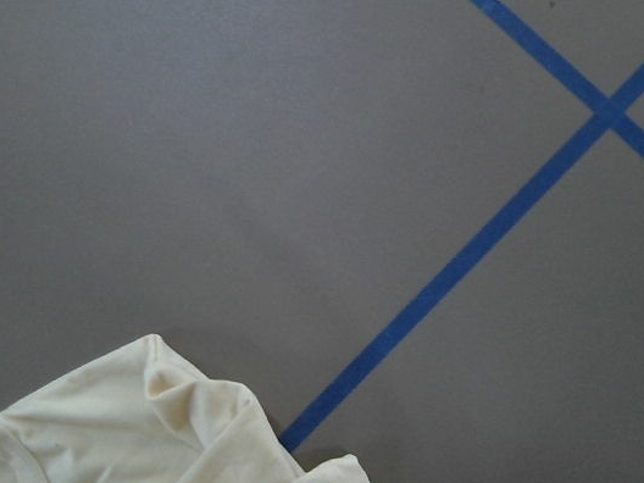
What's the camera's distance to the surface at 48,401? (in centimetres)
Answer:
Around 26.8cm
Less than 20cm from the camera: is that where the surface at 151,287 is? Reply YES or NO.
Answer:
NO
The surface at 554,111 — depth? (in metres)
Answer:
Around 0.280m
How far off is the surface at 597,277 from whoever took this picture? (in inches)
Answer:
Around 10.8in
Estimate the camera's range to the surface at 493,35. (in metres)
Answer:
Around 0.284m
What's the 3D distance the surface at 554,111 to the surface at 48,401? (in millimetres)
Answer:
Around 284mm
